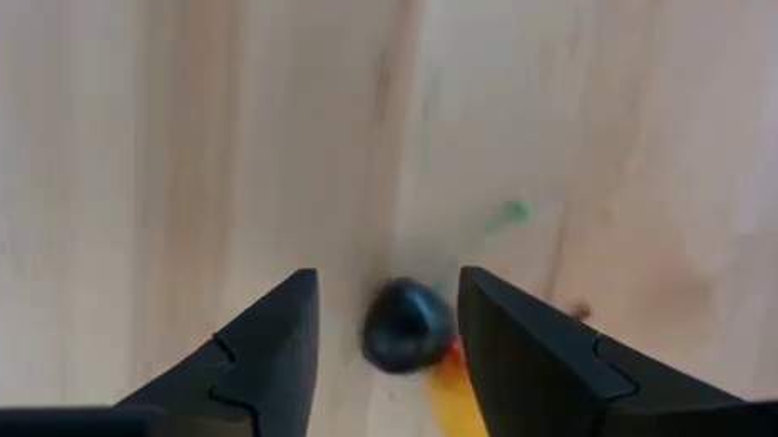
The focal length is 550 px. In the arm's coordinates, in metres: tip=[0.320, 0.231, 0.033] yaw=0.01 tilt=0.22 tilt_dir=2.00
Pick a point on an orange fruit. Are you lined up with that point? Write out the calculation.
Orange fruit: at (460, 406)
Going straight down, the gripper lands at: (399, 252)
Gap right in the image ≈ 0.018 m
Gap up in the image ≈ -0.043 m
Image right, in the arm's axes = (cos(yaw), sin(yaw)) = (cos(0.01), sin(0.01)) = (1.000, 0.010)
Image up, in the arm's axes = (-sin(yaw), cos(yaw)) = (-0.010, 1.000)
Move = gap right × image right + gap up × image up = 0.018 × (1.000, 0.010) + (-0.043) × (-0.010, 1.000) = (0.018, -0.043) m
Goal = tip + move = (0.320, 0.231) + (0.018, -0.043) = (0.338, 0.188) m
Distance to move = √(0.018² + (-0.043)²) = 0.047 m
Lined up (within 0.02 m)? 0.047 ≥ 0.02, so no
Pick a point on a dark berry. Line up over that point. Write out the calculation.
Dark berry: at (405, 325)
Going straight down, the gripper lands at: (399, 252)
Gap right in the image ≈ 0.002 m
Gap up in the image ≈ -0.016 m
Image right, in the arm's axes = (cos(yaw), sin(yaw)) = (cos(0.01), sin(0.01)) = (1.000, 0.010)
Image up, in the arm's axes = (-sin(yaw), cos(yaw)) = (-0.010, 1.000)
Move = gap right × image right + gap up × image up = 0.002 × (1.000, 0.010) + (-0.016) × (-0.010, 1.000) = (0.002, -0.016) m
Goal = tip + move = (0.320, 0.231) + (0.002, -0.016) = (0.322, 0.215) m
Distance to move = √(0.002² + (-0.016)²) = 0.016 m
Lined up to begin with (within 0.02 m)? 0.016 < 0.02, so yes
